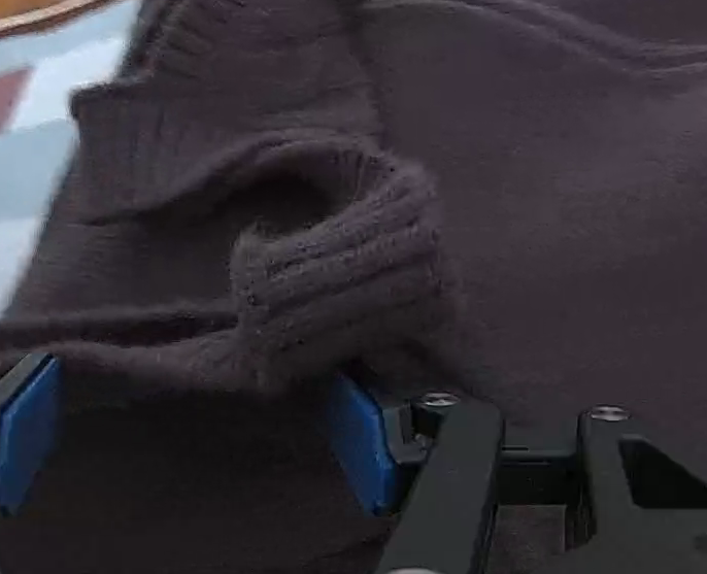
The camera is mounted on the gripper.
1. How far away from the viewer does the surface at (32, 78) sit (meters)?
0.395
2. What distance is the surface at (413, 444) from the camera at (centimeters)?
9.6
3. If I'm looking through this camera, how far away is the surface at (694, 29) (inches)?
8.4
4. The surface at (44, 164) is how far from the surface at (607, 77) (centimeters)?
25.9
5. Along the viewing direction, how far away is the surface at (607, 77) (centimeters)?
21.4
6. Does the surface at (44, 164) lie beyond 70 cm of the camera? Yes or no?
No
